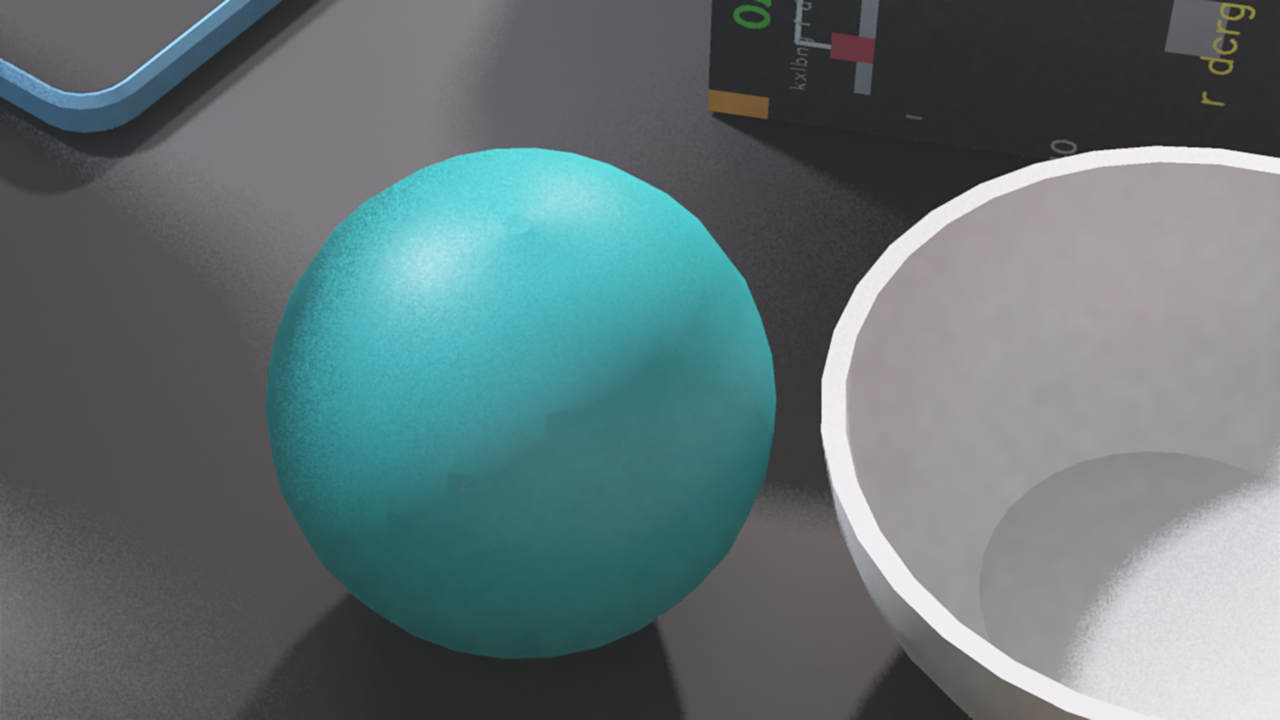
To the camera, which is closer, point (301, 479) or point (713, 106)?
point (301, 479)

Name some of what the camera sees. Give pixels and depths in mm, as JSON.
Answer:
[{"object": "ball", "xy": [520, 403], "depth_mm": 355}]

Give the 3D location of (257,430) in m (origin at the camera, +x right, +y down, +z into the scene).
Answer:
(-0.056, 0.010, 0.428)

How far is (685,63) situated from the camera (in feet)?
1.582

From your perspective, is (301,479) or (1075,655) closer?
(301,479)

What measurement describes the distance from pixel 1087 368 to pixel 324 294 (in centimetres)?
11.5

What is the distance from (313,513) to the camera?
0.372m

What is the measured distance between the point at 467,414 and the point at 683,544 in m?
0.034

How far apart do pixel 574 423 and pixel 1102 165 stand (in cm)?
9.5

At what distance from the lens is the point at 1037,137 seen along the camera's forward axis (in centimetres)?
46.4

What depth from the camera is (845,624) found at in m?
0.406

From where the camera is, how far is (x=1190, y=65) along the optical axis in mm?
447

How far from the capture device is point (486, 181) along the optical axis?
1.215 feet

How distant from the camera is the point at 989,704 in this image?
356 millimetres

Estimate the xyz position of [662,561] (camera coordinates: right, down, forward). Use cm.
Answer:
(0.3, 2.5, 36.8)

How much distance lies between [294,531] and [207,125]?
85 millimetres

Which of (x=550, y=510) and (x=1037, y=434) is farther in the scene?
(x=1037, y=434)

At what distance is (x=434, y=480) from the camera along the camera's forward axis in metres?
0.357
